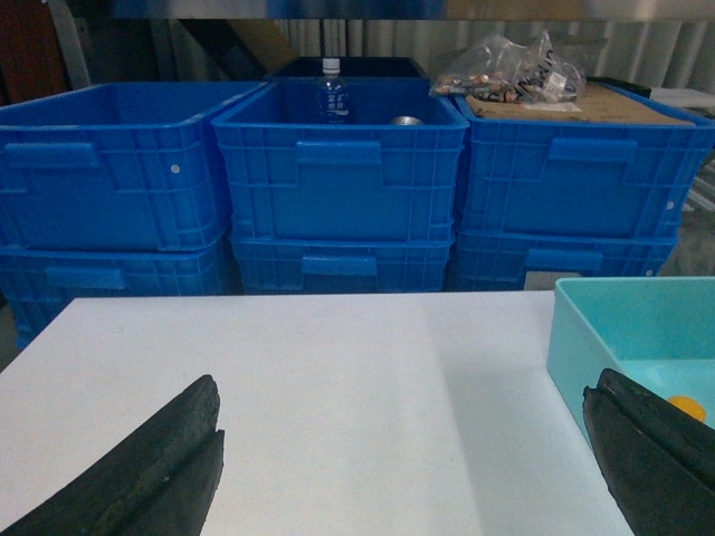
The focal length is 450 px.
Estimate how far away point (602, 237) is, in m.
0.641
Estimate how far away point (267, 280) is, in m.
0.651
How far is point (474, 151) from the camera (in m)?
0.593
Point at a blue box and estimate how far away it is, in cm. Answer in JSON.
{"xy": [371, 179], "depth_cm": 56.9}
